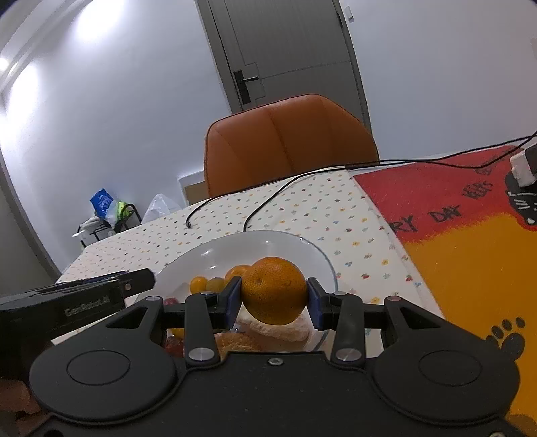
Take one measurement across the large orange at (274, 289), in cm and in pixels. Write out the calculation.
True span ≈ 3.6 cm
Endpoints: (274, 257), (274, 324)
Span in pixels = 324 − 257 = 67 px
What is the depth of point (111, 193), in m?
1.732
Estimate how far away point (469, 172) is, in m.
0.337
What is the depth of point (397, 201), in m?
0.334
